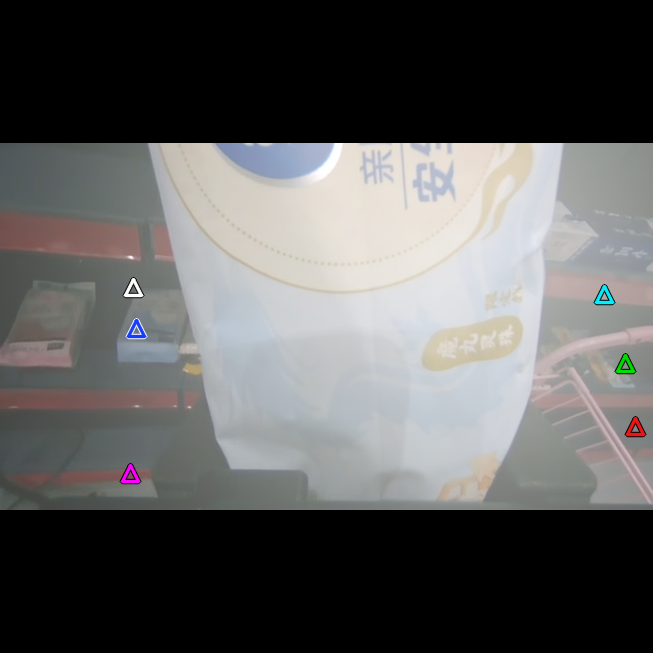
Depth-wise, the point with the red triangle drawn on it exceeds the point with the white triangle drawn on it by 56 centimeters.
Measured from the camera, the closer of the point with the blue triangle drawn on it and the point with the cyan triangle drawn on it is the point with the cyan triangle drawn on it.
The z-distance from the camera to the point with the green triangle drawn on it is 103 centimeters.
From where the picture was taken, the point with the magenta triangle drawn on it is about 97 centimeters away.
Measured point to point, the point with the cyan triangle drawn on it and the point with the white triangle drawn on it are 94 centimeters apart.
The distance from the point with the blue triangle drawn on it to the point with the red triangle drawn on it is 182 centimeters.
